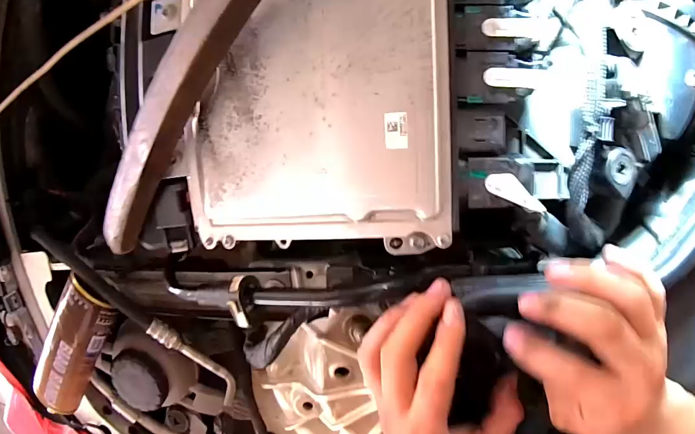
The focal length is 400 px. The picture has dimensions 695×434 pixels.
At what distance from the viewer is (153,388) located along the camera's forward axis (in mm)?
349

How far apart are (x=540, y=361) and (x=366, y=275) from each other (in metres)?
0.14

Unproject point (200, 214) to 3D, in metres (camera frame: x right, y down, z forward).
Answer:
(-0.101, -0.002, 0.258)

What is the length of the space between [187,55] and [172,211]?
12.2 centimetres

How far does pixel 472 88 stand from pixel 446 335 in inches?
5.23

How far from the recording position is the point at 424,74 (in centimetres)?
19.7

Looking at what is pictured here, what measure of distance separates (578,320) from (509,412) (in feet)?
0.28

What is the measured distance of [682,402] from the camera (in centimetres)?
17.5

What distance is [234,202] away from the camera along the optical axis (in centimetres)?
24.3

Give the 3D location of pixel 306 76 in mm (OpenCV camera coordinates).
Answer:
(-25, -77, 211)

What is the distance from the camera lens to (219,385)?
1.396 ft

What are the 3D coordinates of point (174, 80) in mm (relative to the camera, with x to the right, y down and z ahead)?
(-95, -71, 188)

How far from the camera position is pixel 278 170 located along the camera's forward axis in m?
0.23

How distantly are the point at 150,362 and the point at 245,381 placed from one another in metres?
0.11

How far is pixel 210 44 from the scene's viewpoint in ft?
0.59

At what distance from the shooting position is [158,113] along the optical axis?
0.20m

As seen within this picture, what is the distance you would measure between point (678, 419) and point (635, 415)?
0.283 ft

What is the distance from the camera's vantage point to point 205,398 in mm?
395
